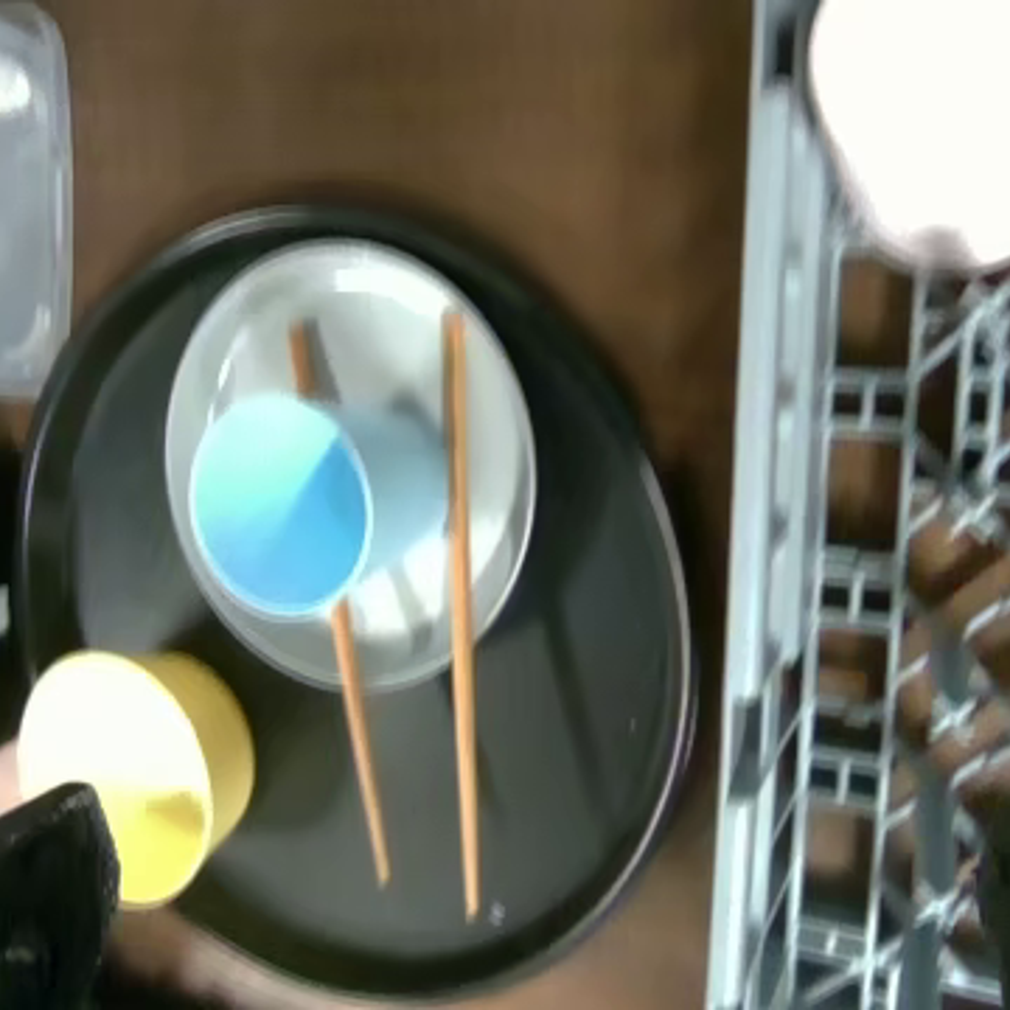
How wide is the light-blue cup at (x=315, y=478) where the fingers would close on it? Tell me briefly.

Somewhere near 97 millimeters.

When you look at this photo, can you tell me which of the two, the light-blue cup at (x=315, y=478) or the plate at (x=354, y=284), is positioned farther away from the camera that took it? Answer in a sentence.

The plate sits farther back.

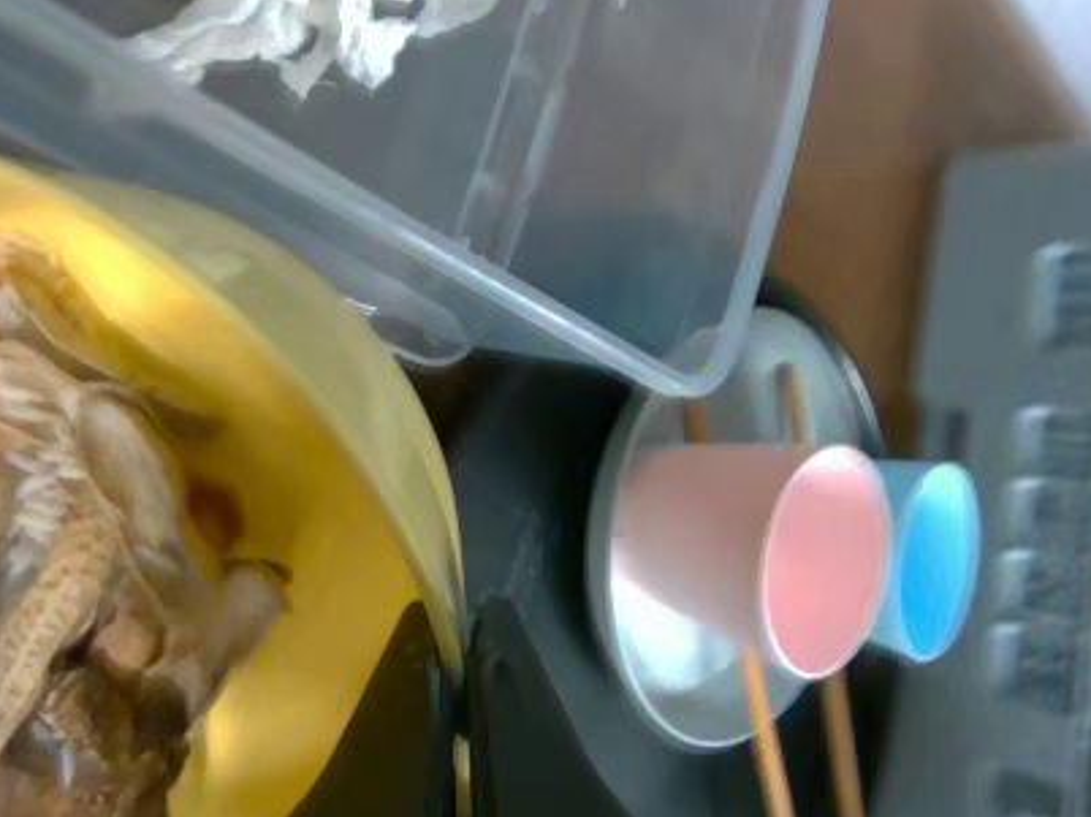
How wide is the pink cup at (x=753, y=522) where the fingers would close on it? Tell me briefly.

Somewhere near 65 millimeters.

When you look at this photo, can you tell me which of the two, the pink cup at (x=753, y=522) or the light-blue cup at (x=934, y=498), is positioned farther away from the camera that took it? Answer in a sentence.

The light-blue cup sits farther back.

